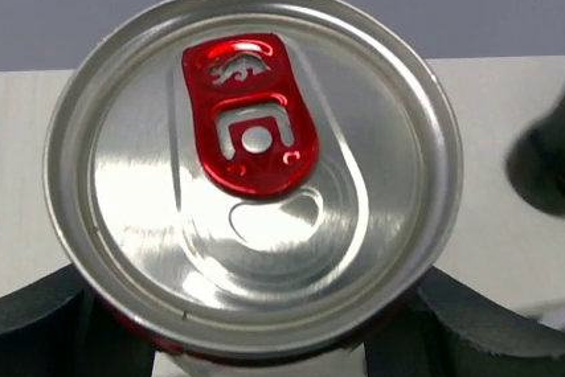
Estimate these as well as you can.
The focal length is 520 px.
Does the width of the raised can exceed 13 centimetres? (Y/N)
N
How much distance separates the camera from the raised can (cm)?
8.6 centimetres.
